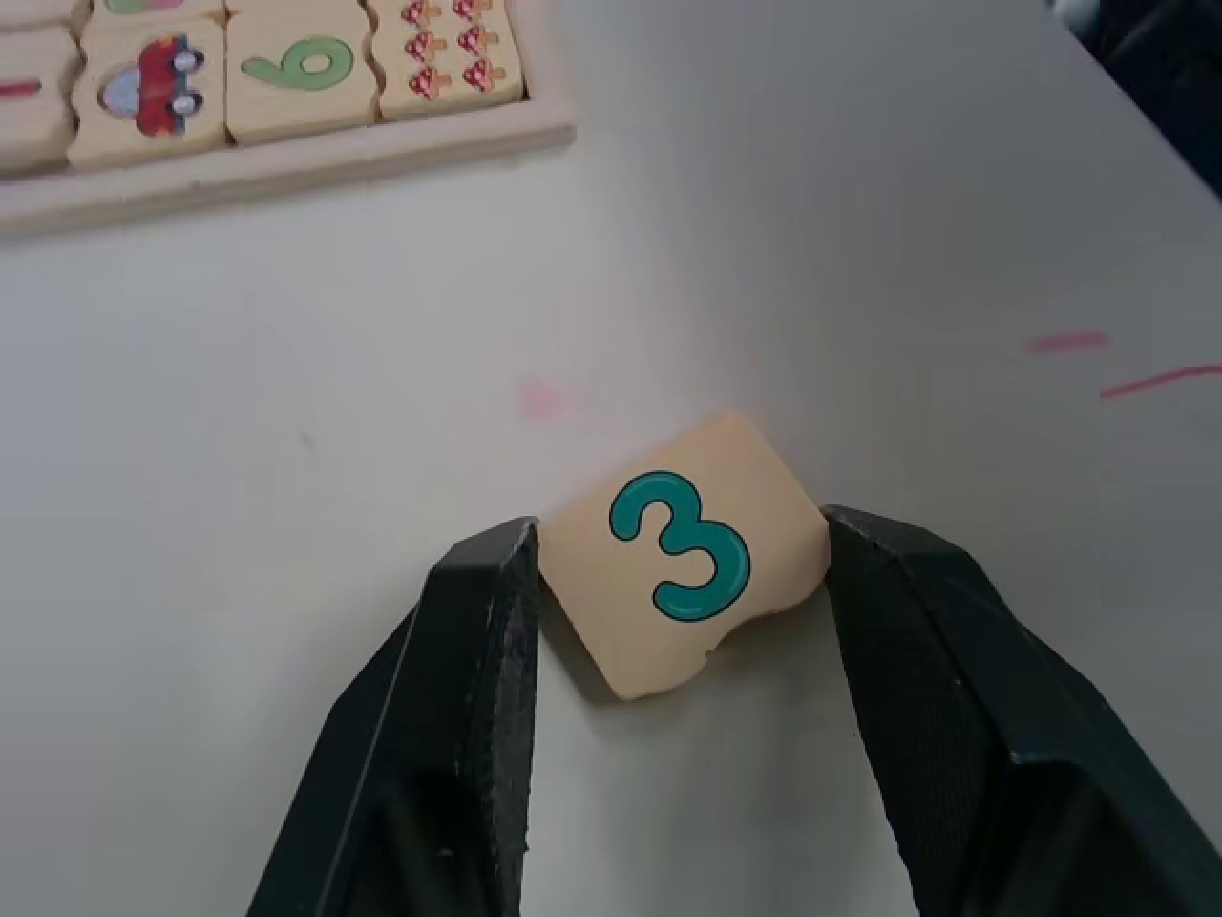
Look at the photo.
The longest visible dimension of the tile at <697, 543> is 37 millimeters.
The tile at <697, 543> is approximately 26 millimeters in width.
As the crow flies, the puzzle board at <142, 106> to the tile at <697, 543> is 130 millimeters.
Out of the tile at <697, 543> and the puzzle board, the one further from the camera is the puzzle board.
